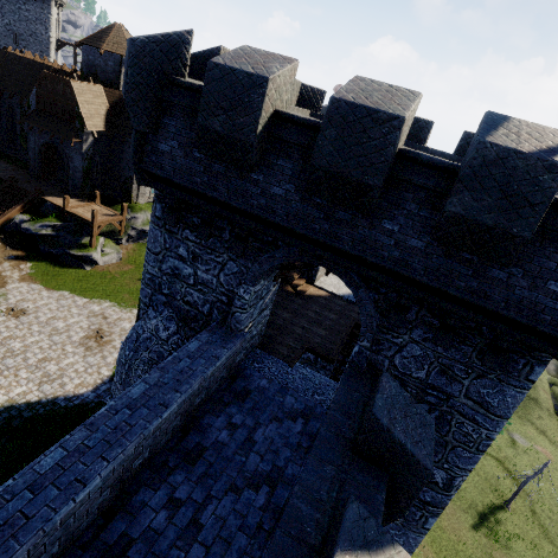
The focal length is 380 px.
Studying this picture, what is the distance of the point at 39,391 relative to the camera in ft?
63.7

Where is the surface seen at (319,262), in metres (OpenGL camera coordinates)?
(0.90, 0.39, -8.54)

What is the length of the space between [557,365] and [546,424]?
14107 mm

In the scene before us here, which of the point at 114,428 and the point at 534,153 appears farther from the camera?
the point at 114,428

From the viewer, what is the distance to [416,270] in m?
7.39

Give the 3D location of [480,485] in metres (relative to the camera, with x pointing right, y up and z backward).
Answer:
(13.63, -13.92, -26.29)

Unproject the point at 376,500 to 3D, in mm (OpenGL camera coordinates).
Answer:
(1503, -3426, -6011)

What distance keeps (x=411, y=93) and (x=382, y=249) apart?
9.63 feet

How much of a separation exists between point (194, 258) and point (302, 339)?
526 centimetres

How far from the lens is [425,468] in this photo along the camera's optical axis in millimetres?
6219

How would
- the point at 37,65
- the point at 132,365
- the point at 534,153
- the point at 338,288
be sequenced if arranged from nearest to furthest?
the point at 534,153, the point at 132,365, the point at 338,288, the point at 37,65

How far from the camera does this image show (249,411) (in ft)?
30.0

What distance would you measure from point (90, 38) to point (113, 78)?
352 centimetres

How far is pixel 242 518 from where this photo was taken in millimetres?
6915

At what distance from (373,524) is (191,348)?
5.48 m

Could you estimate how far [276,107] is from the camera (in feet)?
24.7

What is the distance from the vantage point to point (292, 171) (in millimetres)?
7711

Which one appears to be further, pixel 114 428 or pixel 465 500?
pixel 465 500

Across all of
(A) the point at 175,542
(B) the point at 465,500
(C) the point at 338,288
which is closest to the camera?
(A) the point at 175,542

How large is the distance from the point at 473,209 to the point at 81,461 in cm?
740

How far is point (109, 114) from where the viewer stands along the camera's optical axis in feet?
104

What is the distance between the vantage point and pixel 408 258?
7.38 meters

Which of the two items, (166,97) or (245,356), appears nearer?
(166,97)
